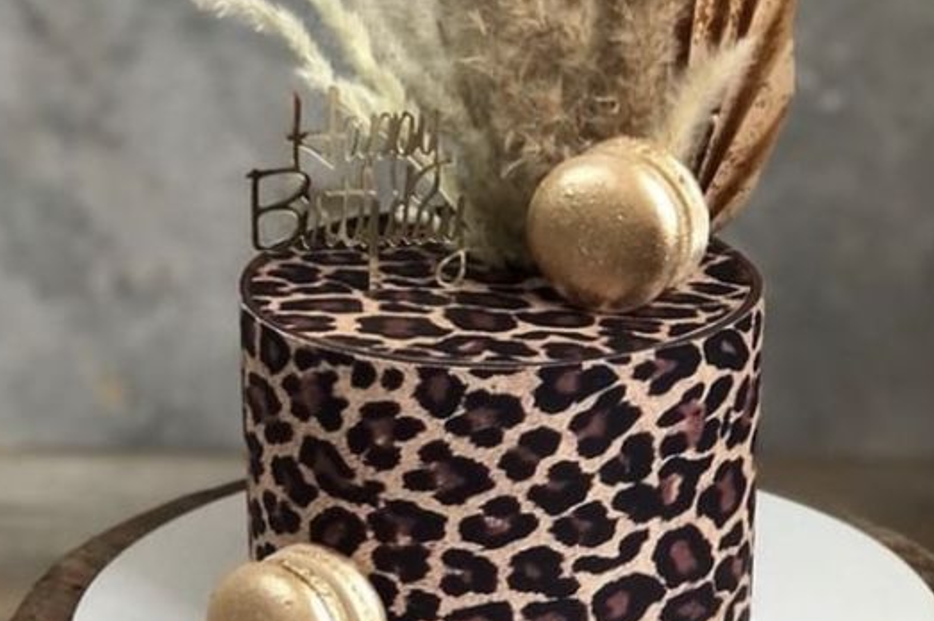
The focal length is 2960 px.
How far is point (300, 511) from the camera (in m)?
0.845
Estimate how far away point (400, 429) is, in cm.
81.6
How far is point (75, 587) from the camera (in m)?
0.908
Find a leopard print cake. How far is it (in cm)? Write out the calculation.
Pixel: (513, 470)
Opposite edges: (245, 352), (749, 577)
Apparent span = sqrt((749 - 245)^2 + (577 - 352)^2) = 552 px
Actual span: about 15.5 cm
Distance from the camera = focal length * actual span / apparent span = 2960 * 15.5 / 552 = 83.1 cm
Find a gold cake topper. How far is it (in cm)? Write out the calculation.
Pixel: (365, 190)
Opposite edges: (247, 175), (465, 202)
Apparent span = sqrt((465 - 247)^2 + (202 - 175)^2) = 220 px
Actual span: about 6.7 cm
Distance from the camera = focal length * actual span / apparent span = 2960 * 6.7 / 220 = 90.1 cm
